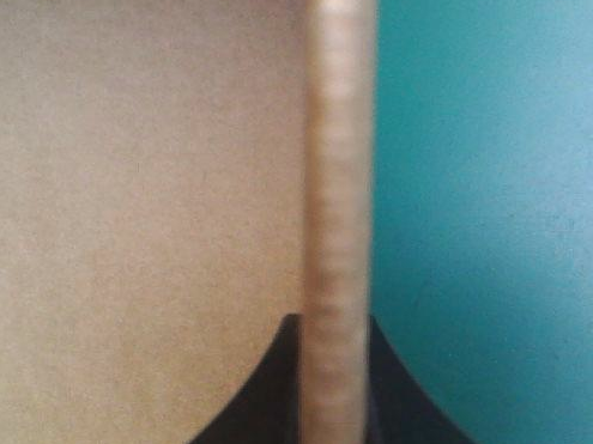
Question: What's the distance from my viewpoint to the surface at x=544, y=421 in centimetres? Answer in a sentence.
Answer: The surface at x=544, y=421 lies at roughly 30.6 cm from the camera.

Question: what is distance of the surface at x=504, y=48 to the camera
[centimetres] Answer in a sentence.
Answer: The camera depth at the surface at x=504, y=48 is 35.6 cm.

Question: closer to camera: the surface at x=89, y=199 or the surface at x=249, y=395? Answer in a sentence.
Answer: Weighing the surface at x=89, y=199 against the surface at x=249, y=395 for camera distance, the nearer is the surface at x=249, y=395.

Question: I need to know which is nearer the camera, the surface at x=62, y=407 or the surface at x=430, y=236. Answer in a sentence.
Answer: The nearer to the camera, of the surface at x=62, y=407 and the surface at x=430, y=236, is the surface at x=62, y=407.

